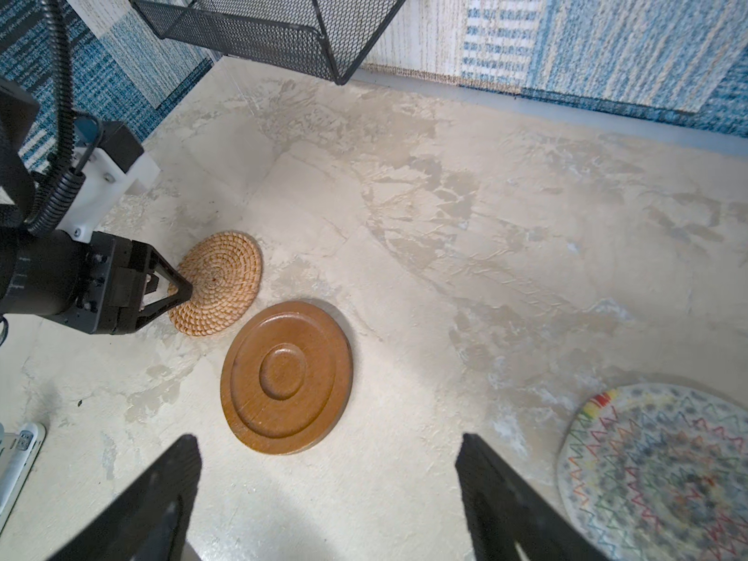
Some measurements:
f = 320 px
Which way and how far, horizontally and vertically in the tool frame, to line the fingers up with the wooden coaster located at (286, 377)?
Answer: 0.030 meters to the left; 0.091 meters down.
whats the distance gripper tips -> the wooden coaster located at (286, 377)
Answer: 0.159 meters.
